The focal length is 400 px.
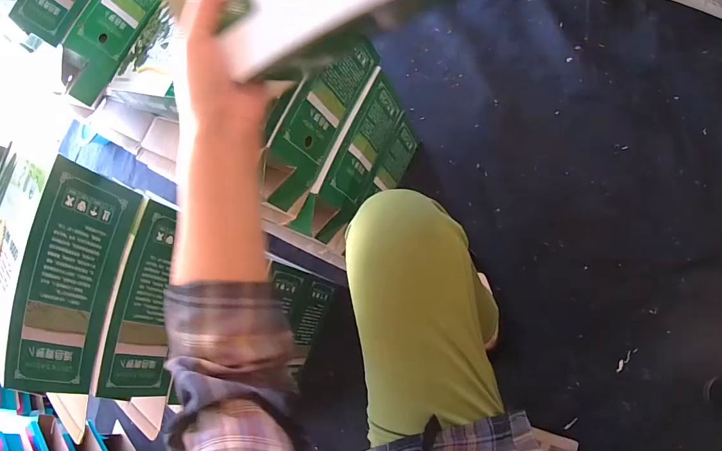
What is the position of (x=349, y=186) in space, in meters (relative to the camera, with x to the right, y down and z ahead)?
(-0.021, -0.069, 0.704)

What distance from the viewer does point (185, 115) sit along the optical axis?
238 millimetres

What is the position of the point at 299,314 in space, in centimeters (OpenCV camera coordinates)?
(-12.4, 17.3, 75.8)

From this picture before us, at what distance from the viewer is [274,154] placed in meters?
0.56

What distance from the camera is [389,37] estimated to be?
107.5cm

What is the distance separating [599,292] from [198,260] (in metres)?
0.70

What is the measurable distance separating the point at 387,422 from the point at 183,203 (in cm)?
32.5

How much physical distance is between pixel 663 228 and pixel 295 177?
0.72 m

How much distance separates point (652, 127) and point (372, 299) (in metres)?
0.75

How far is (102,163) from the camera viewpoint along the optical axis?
65.68 inches

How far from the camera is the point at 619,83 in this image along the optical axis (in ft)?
2.41

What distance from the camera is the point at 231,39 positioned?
23.0 cm

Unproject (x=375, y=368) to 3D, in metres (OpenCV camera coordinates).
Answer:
(0.013, 0.161, 0.423)

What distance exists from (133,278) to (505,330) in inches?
25.73

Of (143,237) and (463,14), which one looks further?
(463,14)

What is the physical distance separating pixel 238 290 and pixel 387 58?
963mm

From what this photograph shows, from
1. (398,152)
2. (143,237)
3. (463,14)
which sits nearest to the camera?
(143,237)

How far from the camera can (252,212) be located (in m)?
0.28

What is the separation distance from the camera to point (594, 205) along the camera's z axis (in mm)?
702

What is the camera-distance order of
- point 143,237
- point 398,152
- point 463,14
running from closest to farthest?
point 143,237
point 398,152
point 463,14

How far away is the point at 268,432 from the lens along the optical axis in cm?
22.7

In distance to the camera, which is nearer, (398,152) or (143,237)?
(143,237)
